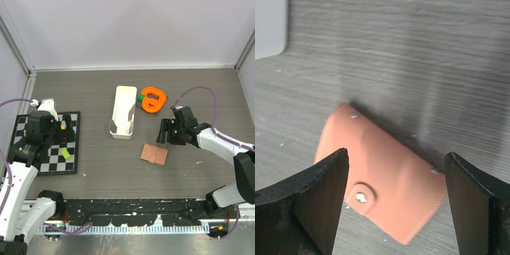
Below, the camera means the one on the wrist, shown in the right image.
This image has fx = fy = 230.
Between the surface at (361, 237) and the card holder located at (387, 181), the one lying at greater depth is the surface at (361, 237).
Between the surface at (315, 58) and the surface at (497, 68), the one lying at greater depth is the surface at (315, 58).
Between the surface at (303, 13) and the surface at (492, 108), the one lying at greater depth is the surface at (303, 13).
